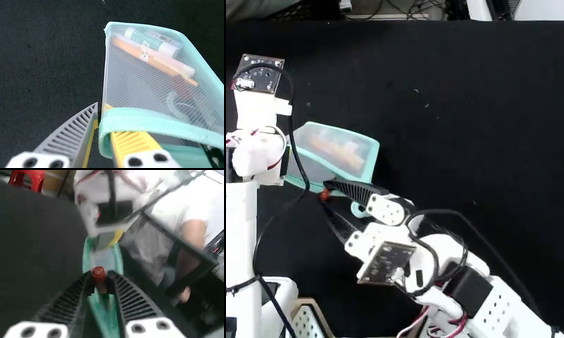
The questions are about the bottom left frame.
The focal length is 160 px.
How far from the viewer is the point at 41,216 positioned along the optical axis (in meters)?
0.488

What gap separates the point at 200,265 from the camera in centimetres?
52.5

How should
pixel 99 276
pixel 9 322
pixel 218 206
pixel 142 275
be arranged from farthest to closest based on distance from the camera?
1. pixel 218 206
2. pixel 142 275
3. pixel 9 322
4. pixel 99 276

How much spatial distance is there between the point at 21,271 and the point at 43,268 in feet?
0.144

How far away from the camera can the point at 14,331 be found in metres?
0.070

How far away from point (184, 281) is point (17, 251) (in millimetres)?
546

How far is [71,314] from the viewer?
0.085 m

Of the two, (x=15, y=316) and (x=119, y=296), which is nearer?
(x=119, y=296)

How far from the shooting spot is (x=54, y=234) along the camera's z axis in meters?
0.450

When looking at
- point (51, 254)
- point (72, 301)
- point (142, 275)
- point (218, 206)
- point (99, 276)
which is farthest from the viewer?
point (218, 206)

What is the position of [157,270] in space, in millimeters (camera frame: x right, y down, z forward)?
(190, 73, 647)

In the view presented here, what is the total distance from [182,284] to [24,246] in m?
0.546

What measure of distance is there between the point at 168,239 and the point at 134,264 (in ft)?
0.498

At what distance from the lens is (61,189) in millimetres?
2287

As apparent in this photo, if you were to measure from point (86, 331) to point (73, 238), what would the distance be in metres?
0.281

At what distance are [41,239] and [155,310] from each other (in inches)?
14.98

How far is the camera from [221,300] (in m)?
1.416

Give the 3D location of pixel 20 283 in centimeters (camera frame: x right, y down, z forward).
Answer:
(-16.2, 5.7, 28.7)

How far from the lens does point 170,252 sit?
57.8 cm

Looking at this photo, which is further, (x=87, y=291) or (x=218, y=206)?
(x=218, y=206)

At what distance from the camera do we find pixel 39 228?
43.4 centimetres

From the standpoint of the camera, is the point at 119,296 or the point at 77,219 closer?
the point at 119,296

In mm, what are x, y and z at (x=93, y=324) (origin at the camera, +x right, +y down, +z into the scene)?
(-31, 136, 296)
